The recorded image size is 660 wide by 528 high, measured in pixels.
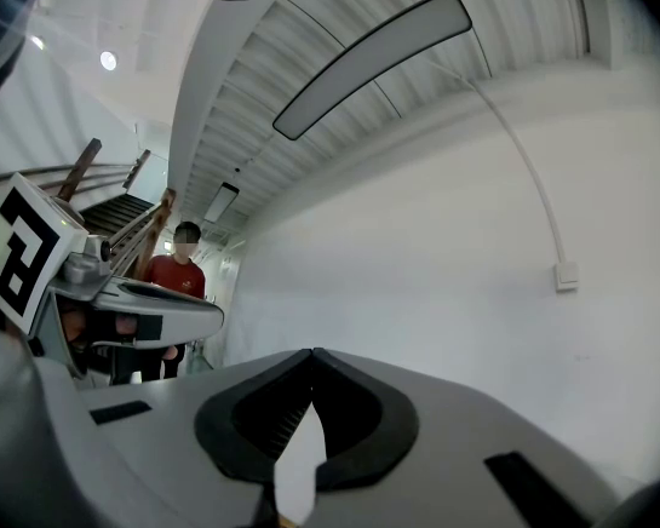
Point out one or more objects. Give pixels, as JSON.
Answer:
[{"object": "bystander", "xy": [176, 275]}]

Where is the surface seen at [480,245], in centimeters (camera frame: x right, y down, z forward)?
(48.5, -6.2, 50.5)

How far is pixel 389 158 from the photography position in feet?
2.84

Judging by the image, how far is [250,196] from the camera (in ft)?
6.17

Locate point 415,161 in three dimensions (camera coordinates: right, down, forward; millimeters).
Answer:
(399, -468, 745)

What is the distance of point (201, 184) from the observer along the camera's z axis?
5.450ft

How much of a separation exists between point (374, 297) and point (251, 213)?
6.989ft

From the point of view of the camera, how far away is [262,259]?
160.6cm

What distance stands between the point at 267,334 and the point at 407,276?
3.421 feet

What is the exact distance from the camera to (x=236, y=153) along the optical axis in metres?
1.26

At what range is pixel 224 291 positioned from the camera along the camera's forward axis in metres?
2.23

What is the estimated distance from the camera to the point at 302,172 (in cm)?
146.8

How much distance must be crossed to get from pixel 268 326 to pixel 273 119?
1.43 meters

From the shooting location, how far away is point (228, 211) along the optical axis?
227.9 cm

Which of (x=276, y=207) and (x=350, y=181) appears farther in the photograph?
(x=276, y=207)

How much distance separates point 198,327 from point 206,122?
5.079 feet

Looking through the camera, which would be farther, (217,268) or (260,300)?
(217,268)

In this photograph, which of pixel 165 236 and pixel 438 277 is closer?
pixel 438 277
